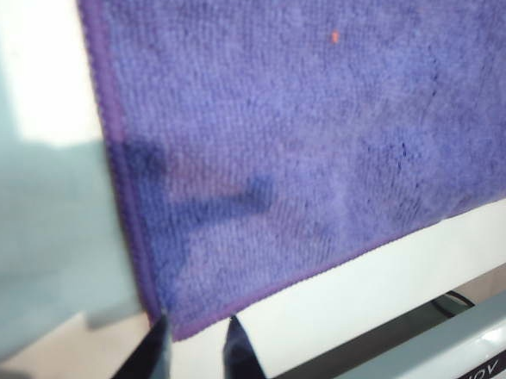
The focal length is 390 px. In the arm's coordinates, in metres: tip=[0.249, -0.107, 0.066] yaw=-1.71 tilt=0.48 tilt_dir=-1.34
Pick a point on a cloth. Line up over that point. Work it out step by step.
Cloth: pixel (302, 115)
Going straight down, the gripper lands at: (162, 261)
Gap right in the image ≈ 0.044 m
Gap up in the image ≈ 0.045 m
Image right, in the arm's axes = (cos(yaw), sin(yaw)) = (cos(-1.71), sin(-1.71)) = (-0.139, -0.990)
Image up, in the arm's axes = (-sin(yaw), cos(yaw)) = (0.990, -0.139)
Move = gap right × image right + gap up × image up = 0.044 × (-0.139, -0.990) + 0.045 × (0.990, -0.139) = (0.038, -0.050) m
Goal = tip + move = (0.249, -0.107) + (0.038, -0.050) = (0.287, -0.157) m
Length of the move = √(0.038² + (-0.050)²) = 0.063 m
Lined up to begin with (within 0.02 m)? 0.063 ≥ 0.02, so no
